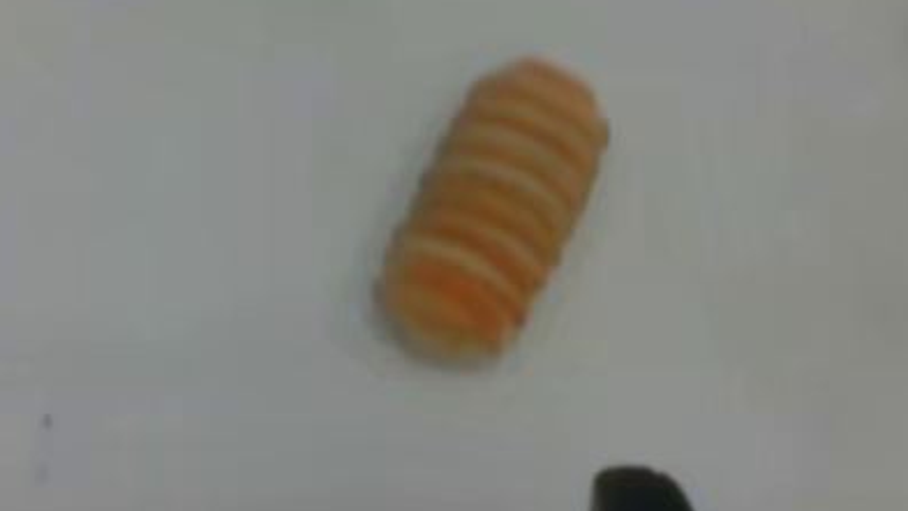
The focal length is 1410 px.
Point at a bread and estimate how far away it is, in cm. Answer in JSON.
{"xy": [493, 206], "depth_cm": 54.0}
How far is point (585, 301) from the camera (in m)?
0.565
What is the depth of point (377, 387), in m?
0.536
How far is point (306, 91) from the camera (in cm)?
62.4
